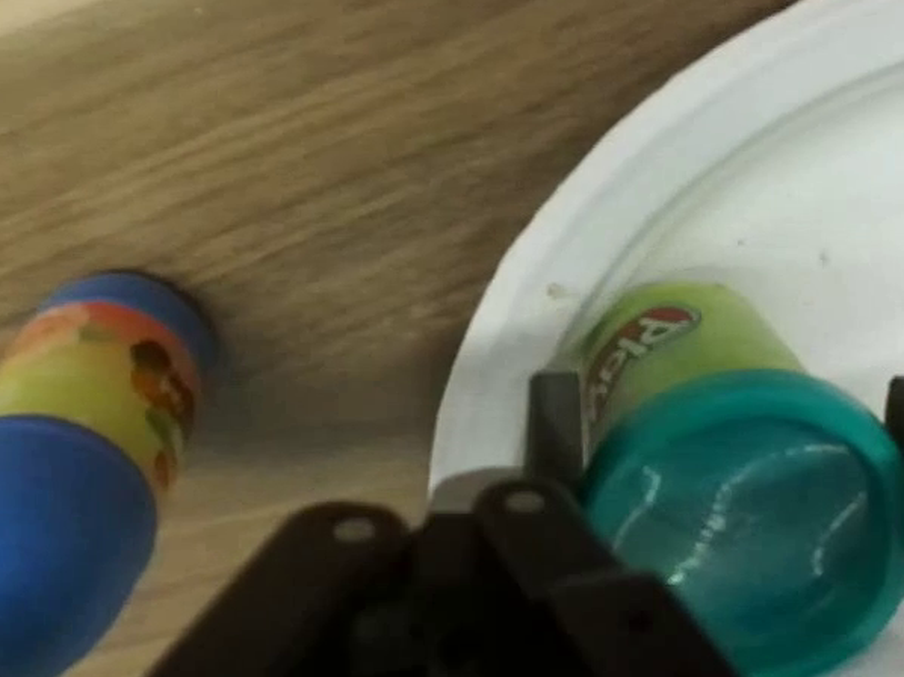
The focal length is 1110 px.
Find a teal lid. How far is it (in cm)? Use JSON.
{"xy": [750, 493], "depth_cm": 15.2}
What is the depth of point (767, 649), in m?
0.157
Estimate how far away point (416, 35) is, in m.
0.188
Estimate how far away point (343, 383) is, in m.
0.215
